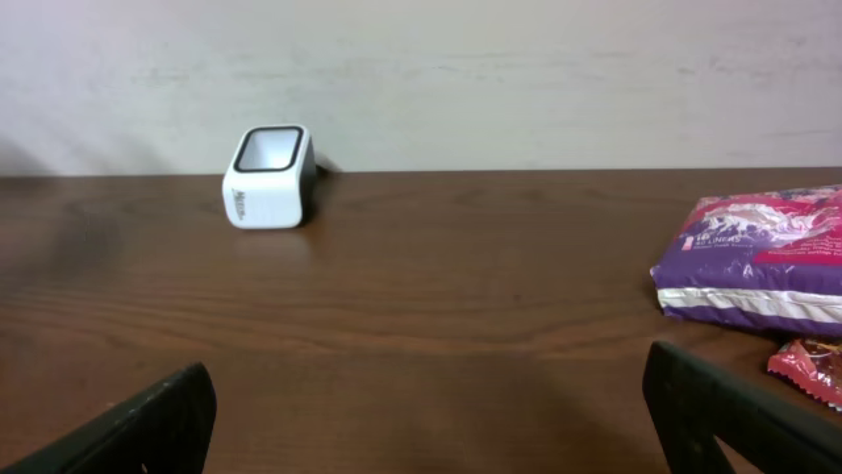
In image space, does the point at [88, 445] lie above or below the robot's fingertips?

below

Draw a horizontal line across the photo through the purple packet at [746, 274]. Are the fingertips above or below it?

below

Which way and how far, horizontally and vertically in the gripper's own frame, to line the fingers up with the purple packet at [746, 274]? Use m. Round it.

0.22 meters right and 0.07 meters down

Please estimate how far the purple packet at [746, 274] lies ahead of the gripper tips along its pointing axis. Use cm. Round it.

18 centimeters

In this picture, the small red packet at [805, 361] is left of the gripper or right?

right

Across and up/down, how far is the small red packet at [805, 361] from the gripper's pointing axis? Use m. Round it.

0.25 meters right and 0.12 meters down

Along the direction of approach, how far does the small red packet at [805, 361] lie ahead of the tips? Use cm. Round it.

15 centimeters

